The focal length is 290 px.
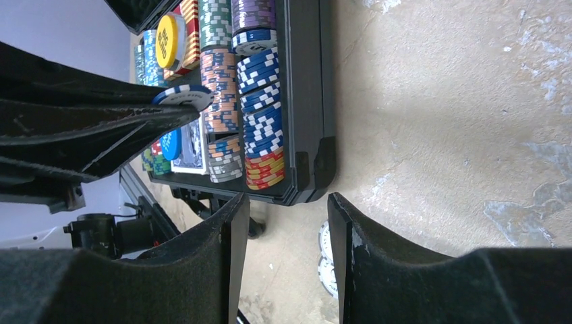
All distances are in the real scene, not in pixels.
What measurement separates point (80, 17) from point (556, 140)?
791mm

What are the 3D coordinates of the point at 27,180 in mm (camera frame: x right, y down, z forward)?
(-130, 7, 143)

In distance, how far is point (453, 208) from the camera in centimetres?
17.2

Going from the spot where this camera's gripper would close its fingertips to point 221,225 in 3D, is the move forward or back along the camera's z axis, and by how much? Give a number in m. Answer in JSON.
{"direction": "back", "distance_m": 0.053}

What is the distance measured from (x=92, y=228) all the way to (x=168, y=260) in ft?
1.718

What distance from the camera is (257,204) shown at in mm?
322

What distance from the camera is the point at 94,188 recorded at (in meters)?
0.752

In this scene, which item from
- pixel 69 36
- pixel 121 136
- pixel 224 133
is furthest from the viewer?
pixel 69 36

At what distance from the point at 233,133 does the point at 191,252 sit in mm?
186

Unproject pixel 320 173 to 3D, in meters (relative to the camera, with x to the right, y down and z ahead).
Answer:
(0.020, 0.004, 0.210)

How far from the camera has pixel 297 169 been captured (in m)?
0.196

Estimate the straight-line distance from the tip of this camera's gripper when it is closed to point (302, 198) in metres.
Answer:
0.059

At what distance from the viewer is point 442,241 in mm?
179

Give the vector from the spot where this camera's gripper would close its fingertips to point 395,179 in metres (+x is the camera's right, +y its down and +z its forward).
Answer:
(0.072, -0.007, 0.049)

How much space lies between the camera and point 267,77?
201 millimetres

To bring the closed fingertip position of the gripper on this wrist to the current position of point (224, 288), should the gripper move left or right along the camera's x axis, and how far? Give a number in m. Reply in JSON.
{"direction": "left", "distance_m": 0.020}

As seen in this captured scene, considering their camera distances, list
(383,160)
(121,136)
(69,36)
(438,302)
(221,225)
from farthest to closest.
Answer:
(69,36), (383,160), (121,136), (221,225), (438,302)

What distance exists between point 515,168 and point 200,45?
23.7 centimetres

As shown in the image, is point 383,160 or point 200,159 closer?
point 383,160

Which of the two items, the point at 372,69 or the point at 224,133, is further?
the point at 224,133

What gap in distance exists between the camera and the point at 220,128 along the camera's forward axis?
0.239 meters

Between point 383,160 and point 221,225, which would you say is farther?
point 383,160

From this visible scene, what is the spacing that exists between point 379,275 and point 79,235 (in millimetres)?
548

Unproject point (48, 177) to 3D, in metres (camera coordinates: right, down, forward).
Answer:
(-0.145, 0.007, 0.173)

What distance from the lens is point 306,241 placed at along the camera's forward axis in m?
0.269

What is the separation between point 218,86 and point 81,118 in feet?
0.360

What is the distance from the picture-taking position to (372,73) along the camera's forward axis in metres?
0.206
